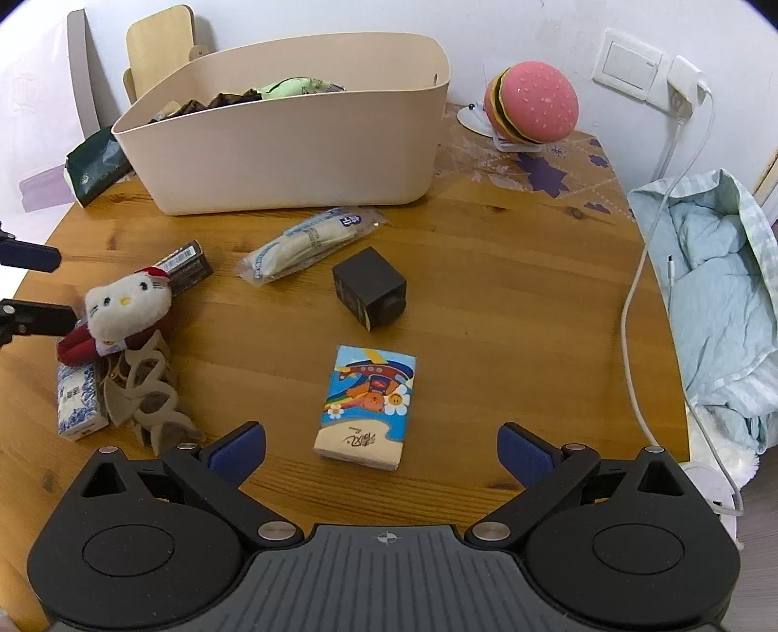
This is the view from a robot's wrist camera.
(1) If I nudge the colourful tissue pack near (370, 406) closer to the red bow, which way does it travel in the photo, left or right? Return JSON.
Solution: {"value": "left"}
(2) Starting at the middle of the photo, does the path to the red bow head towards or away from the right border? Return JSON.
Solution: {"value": "away from"}
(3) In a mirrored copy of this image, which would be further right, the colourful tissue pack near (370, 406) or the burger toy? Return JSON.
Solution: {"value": "the colourful tissue pack"}
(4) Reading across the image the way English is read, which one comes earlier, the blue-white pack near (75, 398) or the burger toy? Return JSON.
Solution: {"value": "the blue-white pack"}
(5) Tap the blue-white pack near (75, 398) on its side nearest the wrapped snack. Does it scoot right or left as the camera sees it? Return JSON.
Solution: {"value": "left"}
